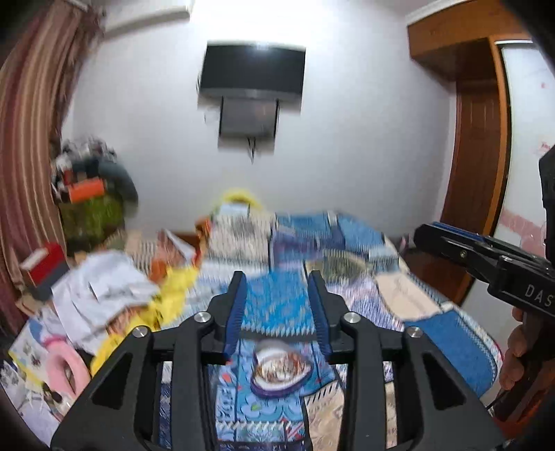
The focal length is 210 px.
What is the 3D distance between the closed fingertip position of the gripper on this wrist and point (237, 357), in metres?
0.266

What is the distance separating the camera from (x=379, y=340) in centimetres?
6.3

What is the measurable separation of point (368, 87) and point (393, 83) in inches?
11.74

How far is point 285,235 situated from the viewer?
2.773ft

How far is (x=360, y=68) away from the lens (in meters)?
1.320

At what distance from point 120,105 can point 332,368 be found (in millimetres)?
2012

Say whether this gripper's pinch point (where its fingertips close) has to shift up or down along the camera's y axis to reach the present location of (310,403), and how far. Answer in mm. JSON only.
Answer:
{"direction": "down", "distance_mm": 225}

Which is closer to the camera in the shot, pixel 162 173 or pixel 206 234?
pixel 206 234

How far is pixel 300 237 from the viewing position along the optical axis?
2.862ft

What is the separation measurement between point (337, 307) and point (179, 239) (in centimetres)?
107.4

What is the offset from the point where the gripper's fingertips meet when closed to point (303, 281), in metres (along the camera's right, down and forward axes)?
(0.069, 0.124, 0.437)

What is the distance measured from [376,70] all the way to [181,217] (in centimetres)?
206.9

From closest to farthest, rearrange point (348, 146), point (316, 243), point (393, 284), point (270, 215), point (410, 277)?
point (393, 284), point (410, 277), point (316, 243), point (270, 215), point (348, 146)

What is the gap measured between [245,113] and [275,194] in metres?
0.646

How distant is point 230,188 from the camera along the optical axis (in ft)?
5.146

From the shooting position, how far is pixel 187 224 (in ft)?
5.302

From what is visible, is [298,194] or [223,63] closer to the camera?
[223,63]

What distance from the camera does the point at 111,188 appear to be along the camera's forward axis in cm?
118.0

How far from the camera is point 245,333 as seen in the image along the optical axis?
13.91 inches

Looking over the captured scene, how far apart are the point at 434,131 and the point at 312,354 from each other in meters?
2.286

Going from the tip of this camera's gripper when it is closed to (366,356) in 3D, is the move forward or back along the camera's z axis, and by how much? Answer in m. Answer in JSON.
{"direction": "back", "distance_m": 0.074}

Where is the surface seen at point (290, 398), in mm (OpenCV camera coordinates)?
(18, 259, 237)

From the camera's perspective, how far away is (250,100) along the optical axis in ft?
4.216

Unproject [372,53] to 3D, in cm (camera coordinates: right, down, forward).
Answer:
(80.8, -147.2, 126.4)

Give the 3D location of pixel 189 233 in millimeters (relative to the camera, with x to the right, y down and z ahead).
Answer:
(-453, 48, 1020)

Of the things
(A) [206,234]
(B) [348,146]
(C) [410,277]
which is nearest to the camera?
(C) [410,277]
